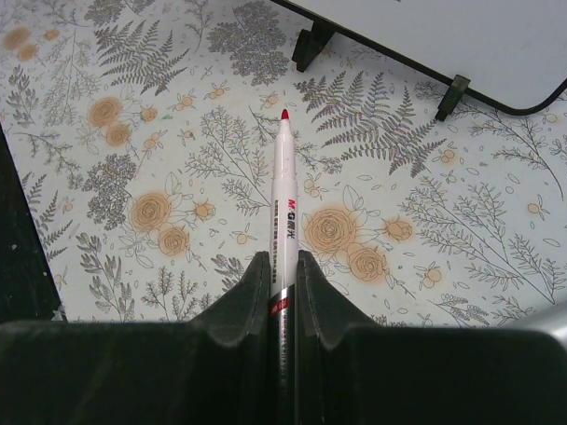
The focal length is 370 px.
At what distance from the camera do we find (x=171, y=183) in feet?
1.172

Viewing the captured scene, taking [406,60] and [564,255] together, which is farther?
[406,60]

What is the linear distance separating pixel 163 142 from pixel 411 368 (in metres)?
0.382

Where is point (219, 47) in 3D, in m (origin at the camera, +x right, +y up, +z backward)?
(-0.072, 0.188, -0.416)

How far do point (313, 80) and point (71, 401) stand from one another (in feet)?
1.240

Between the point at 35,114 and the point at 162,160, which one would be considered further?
the point at 35,114

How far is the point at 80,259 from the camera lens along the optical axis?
1.127ft

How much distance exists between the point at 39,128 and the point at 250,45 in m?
0.259

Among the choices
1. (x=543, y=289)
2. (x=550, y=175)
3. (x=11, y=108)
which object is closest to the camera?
(x=543, y=289)

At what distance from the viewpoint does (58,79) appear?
44.4cm

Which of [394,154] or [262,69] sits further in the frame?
[262,69]

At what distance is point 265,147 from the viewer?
353 mm

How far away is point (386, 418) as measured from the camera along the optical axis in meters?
0.028

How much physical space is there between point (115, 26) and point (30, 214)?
257 millimetres

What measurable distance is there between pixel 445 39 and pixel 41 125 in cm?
42.9

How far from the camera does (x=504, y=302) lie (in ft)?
0.866

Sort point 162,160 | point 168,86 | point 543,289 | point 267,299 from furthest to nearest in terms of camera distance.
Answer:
point 168,86 → point 162,160 → point 543,289 → point 267,299

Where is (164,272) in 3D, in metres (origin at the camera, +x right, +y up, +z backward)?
(-0.104, -0.053, -0.323)

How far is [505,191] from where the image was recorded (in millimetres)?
294

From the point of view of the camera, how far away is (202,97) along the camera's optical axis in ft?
1.284

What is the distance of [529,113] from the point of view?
0.310m

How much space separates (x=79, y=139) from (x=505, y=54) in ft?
1.366

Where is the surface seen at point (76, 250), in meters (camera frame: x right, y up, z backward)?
(-0.197, -0.036, -0.348)
